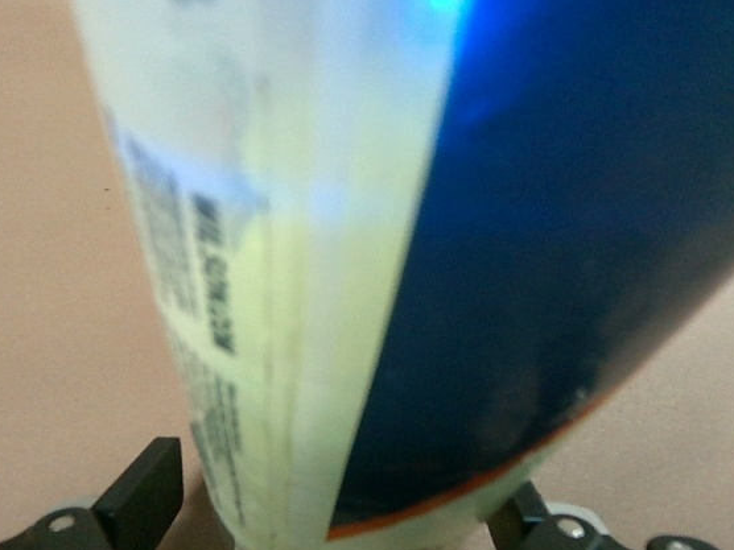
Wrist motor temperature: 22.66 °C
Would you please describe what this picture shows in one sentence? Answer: A blurry close-up shows a large container with a pale section of dark printed text and a dark blue section edged in orange, with black gripper parts at the bottom and a plain tan surface behind it.
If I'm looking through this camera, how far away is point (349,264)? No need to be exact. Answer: approx. 78mm
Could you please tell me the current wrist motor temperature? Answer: 22.66 °C
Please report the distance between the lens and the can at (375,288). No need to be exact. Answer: approx. 79mm
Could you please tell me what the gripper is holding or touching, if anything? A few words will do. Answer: Possibly a large printed container between its jaws
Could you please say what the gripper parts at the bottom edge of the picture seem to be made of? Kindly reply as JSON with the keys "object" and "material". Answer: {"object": "gripper parts", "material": "black plastic or metal with metal screws"}
